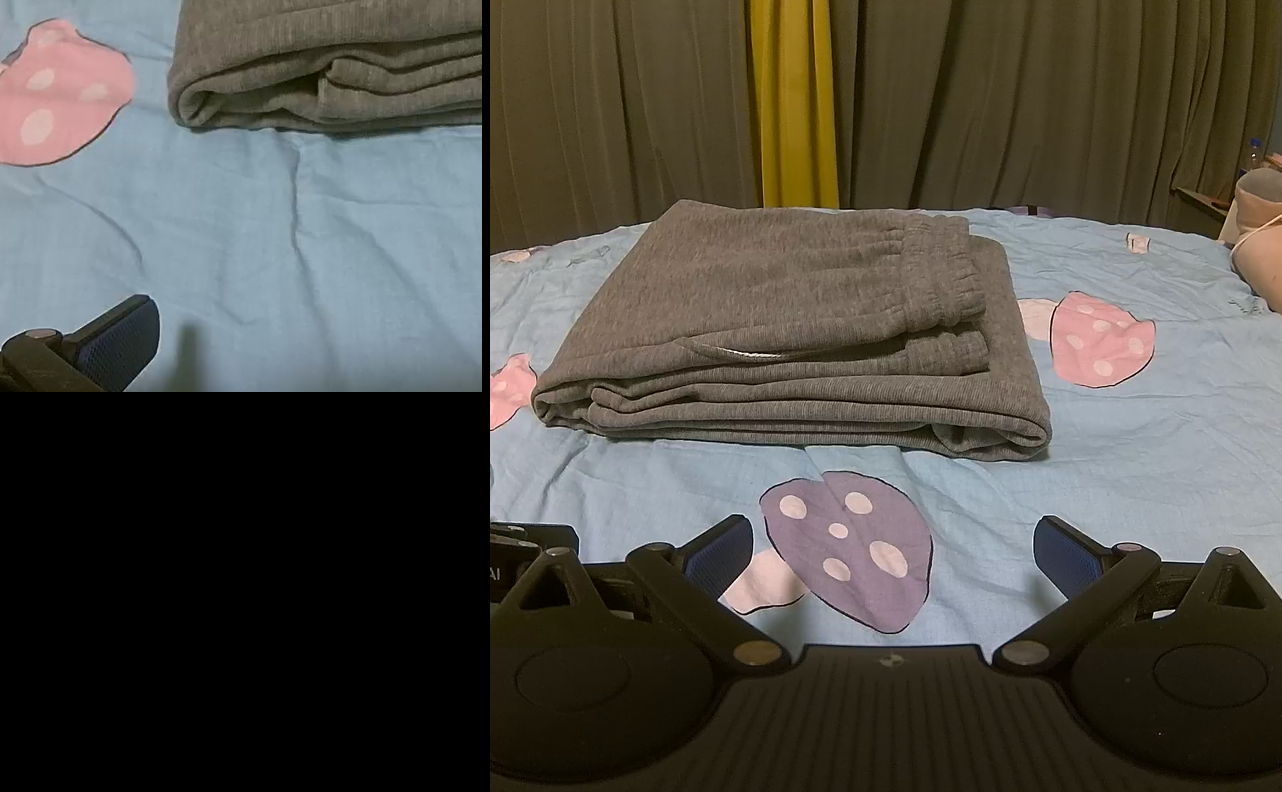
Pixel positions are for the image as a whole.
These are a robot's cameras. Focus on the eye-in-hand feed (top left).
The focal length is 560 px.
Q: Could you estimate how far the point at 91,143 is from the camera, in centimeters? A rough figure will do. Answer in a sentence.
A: The depth of the point at 91,143 is 24 centimeters.
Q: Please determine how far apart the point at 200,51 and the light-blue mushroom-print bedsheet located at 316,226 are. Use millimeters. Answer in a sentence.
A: Going straight from the point at 200,51 to the light-blue mushroom-print bedsheet located at 316,226 covers 82 millimeters.
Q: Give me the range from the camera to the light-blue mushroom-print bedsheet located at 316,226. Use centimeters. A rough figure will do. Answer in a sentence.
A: The light-blue mushroom-print bedsheet located at 316,226 appears at a camera distance of 20 centimeters.
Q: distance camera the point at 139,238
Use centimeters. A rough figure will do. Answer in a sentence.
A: The point at 139,238 sits 21 centimeters from the camera.
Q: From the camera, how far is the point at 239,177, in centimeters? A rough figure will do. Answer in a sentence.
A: The distance from the camera to the point at 239,177 is 22 centimeters.
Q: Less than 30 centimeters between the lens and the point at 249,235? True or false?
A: True.
